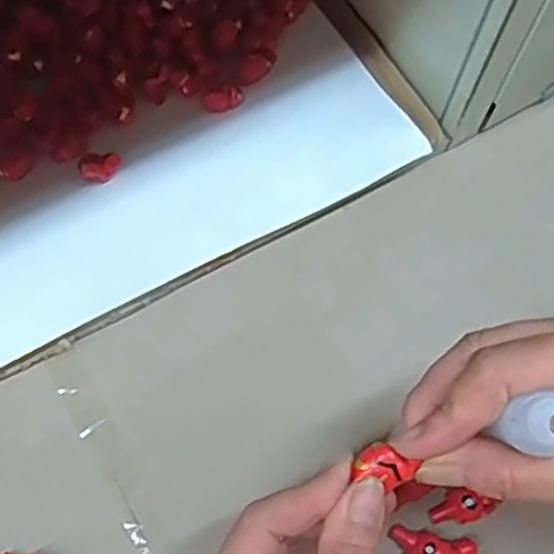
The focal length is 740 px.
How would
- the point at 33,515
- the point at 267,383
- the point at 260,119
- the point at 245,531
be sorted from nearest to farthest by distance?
the point at 245,531 → the point at 33,515 → the point at 267,383 → the point at 260,119

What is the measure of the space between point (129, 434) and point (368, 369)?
0.402ft

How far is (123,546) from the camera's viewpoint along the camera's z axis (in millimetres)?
316

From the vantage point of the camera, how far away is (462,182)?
16.55 inches

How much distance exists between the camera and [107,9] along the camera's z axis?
0.404m

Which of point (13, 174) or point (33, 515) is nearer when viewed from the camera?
point (33, 515)

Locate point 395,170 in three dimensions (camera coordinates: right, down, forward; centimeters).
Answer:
(5.8, -5.2, 38.7)

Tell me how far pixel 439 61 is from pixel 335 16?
7.3 centimetres

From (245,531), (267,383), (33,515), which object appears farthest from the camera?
(267,383)

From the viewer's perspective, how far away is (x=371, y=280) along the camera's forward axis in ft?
1.283

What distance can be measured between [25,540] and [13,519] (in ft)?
0.040

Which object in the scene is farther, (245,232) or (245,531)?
(245,232)

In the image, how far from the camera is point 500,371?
0.254m

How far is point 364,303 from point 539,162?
13.2cm

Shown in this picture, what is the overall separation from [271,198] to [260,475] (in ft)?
0.449

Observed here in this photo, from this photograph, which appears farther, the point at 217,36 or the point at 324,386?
the point at 217,36

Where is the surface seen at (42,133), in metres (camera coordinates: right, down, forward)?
(-0.122, -0.074, 0.382)

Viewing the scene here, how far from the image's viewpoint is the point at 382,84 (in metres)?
0.418

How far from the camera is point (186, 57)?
40.3 centimetres

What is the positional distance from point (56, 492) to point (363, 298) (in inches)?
7.11

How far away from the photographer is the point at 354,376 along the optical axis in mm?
370

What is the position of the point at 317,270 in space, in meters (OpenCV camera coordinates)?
(0.020, -0.002, 0.386)

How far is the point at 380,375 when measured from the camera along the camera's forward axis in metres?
0.374
